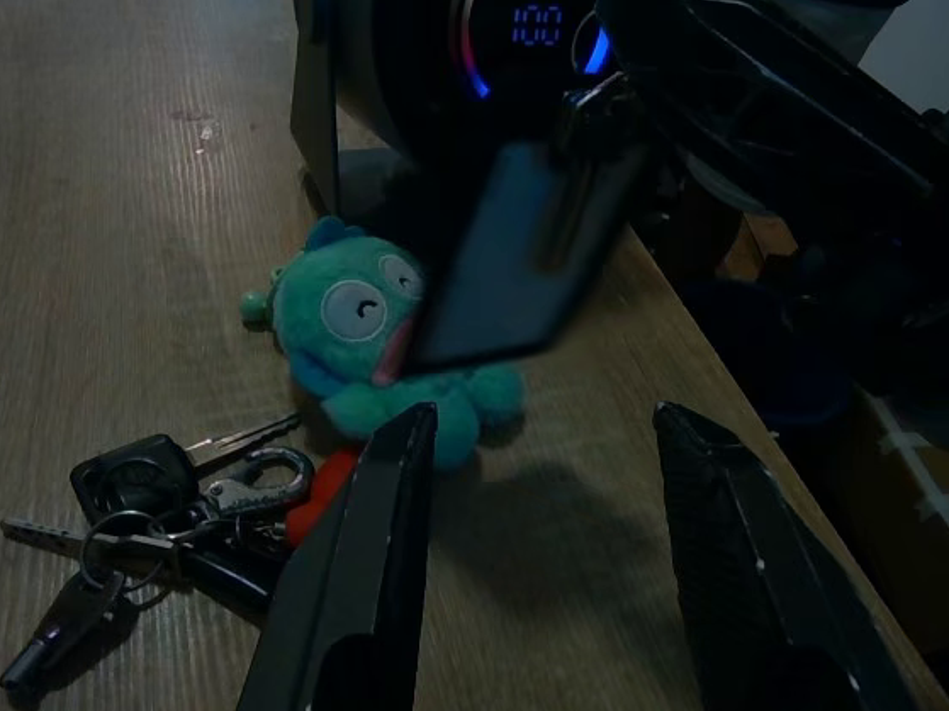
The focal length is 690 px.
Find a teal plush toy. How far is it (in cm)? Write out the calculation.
Location: (342, 304)
Edge pixels: (297, 257), (471, 450)
Size in the image = √((471 - 297)² + (450 - 257)²) = 260 px
Physical size ≈ 9.8 cm
Depth = focal length × physical size / size in the image = 690 × 9.8 / 260 = 26.0 cm
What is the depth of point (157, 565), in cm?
21.2
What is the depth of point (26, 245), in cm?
29.2
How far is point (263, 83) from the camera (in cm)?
41.2
